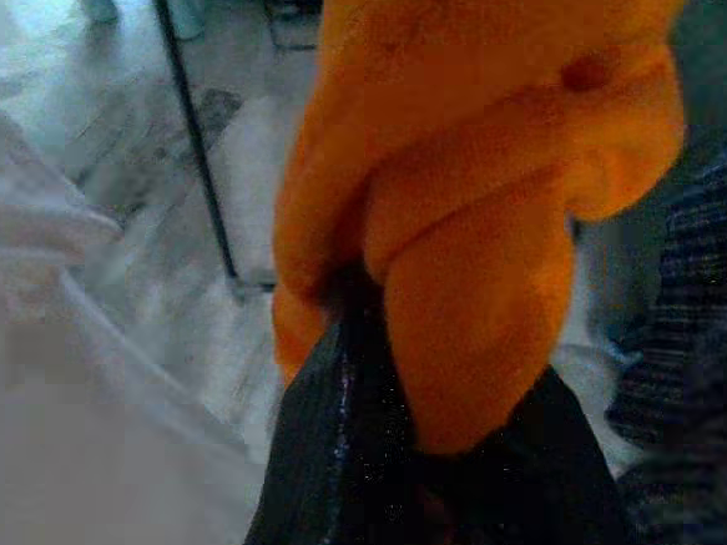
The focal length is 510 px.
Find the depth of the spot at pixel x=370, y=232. The camera is 62 mm from the spot at pixel x=370, y=232.
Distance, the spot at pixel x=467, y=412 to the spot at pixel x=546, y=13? It comes to 44 mm.
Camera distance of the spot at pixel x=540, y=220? The depth is 57 mm.
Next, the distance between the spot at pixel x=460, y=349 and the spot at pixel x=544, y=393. I'd say 14 mm.
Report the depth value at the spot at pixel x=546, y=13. I'd say 53 mm.
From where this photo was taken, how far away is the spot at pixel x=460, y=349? About 56 mm.
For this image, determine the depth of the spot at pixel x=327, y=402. 58 mm.
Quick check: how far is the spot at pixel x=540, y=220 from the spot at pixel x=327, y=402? Around 32 mm.
